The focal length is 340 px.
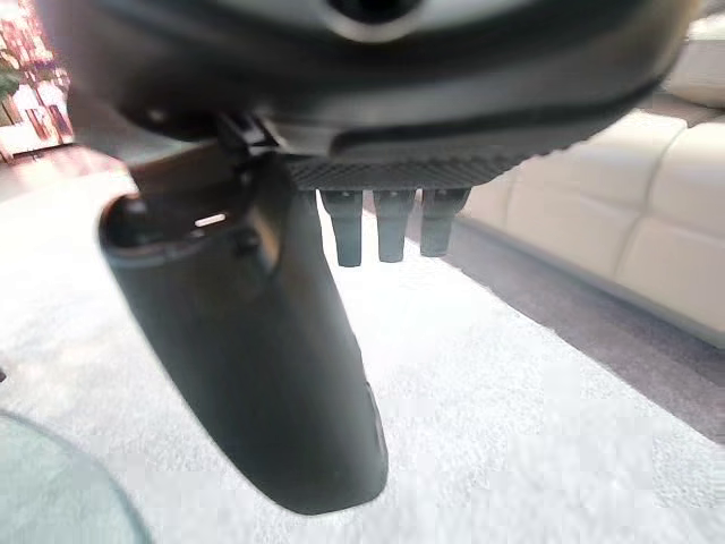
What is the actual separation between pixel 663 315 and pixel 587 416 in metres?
0.219

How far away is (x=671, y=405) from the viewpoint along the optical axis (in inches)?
18.66

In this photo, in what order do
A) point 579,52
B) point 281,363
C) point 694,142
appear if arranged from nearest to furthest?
point 579,52, point 281,363, point 694,142

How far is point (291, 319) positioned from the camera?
63 mm

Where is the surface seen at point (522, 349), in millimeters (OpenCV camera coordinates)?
(283, 117, 597)

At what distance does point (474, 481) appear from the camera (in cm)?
42.9

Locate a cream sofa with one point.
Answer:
(636, 215)

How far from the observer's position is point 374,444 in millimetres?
89

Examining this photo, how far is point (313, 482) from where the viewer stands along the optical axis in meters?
0.077

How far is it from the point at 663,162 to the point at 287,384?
0.646 meters

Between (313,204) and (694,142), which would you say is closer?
(313,204)

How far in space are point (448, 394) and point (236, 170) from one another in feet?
1.793

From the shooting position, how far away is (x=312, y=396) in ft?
0.230

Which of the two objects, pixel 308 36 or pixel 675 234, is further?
pixel 675 234

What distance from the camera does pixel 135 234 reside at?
2.03 inches

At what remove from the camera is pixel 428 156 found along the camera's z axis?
0.061m

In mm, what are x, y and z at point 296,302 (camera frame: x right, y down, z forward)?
(-12, 4, 63)

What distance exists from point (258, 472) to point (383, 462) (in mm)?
38
